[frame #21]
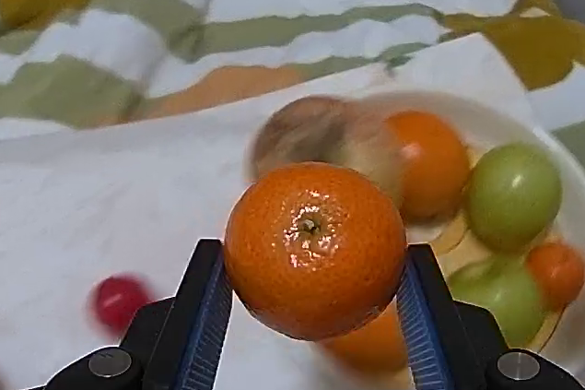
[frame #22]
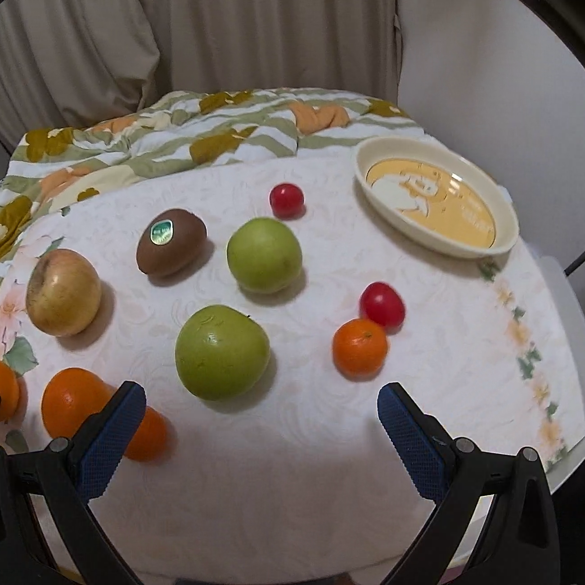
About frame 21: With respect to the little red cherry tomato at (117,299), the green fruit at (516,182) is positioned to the right in the frame.
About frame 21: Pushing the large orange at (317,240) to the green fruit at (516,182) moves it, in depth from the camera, farther
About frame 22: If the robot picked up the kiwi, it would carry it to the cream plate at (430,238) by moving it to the right in the frame.
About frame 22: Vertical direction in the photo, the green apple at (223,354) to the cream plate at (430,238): up.
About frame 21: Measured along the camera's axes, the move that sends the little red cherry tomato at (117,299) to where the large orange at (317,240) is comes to 9 cm to the right, 6 cm up and 14 cm back.
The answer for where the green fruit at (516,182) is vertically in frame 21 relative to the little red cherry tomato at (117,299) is up.
